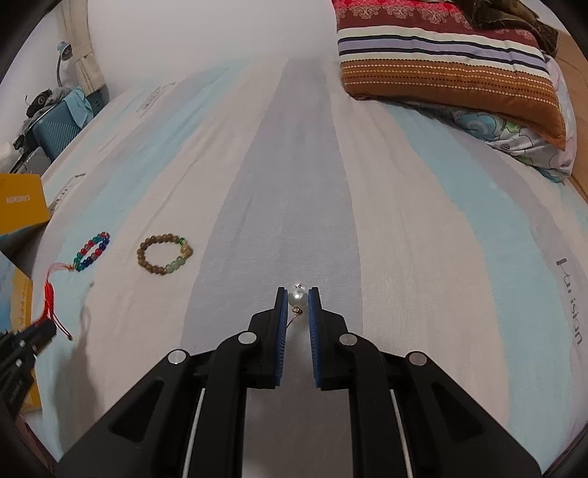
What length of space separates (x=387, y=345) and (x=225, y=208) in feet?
0.71

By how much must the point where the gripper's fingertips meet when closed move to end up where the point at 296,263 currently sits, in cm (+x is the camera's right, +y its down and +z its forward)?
(-0.4, -1.5, 7.3)

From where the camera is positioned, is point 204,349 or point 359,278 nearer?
point 204,349

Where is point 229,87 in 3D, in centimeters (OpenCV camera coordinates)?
(-22.9, -48.9, 58.2)

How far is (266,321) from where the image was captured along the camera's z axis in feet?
0.28

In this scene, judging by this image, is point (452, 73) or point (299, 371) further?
point (452, 73)

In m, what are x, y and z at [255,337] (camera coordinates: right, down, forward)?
(-0.016, 0.034, 0.073)

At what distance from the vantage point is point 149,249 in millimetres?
212

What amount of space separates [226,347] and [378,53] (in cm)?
64.8

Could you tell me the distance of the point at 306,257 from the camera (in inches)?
8.10

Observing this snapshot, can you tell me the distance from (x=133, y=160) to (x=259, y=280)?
0.41m

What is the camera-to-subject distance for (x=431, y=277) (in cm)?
18.8

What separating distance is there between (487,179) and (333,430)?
0.43 m

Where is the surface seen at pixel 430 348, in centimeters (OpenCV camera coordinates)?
(10.7, 8.9, 14.8)

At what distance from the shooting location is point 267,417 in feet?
0.41

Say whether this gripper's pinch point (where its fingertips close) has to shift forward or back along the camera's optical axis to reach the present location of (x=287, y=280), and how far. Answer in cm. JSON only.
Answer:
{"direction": "forward", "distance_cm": 6.3}

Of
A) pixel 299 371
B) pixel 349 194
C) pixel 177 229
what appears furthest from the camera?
pixel 349 194

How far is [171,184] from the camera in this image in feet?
0.95

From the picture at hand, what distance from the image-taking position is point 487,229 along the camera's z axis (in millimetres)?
219

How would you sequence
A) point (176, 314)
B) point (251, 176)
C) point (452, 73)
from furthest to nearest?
1. point (452, 73)
2. point (251, 176)
3. point (176, 314)

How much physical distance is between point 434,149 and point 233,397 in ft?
1.49

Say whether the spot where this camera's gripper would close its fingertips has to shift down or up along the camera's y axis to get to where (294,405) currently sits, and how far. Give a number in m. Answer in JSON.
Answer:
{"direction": "down", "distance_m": 0.082}

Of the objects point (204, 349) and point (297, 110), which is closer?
point (204, 349)

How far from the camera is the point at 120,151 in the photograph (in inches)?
16.07

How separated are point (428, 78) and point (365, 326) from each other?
559mm

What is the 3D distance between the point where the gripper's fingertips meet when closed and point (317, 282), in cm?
6.2

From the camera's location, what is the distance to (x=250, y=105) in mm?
474
